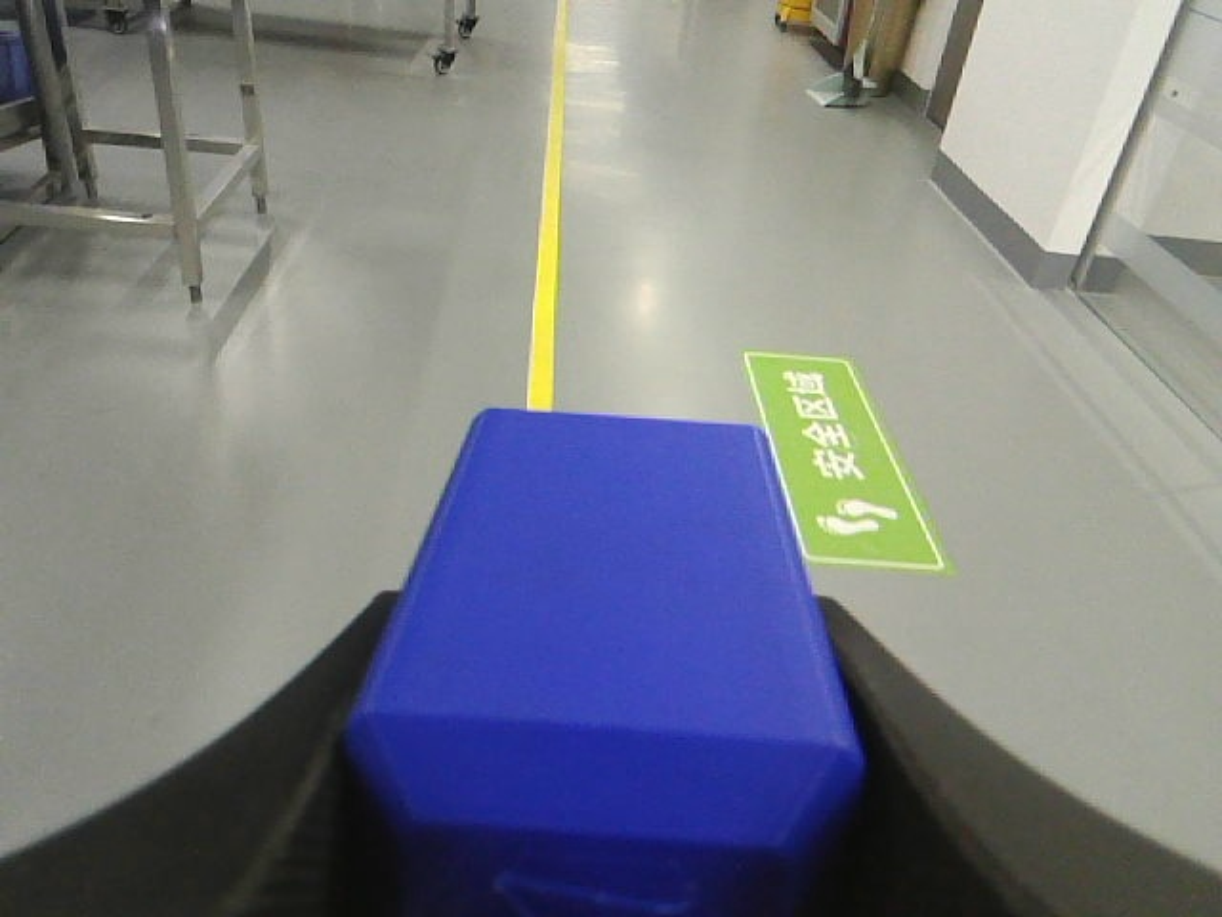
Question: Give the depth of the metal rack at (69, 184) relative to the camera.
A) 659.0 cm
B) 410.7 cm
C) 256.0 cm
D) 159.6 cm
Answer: C

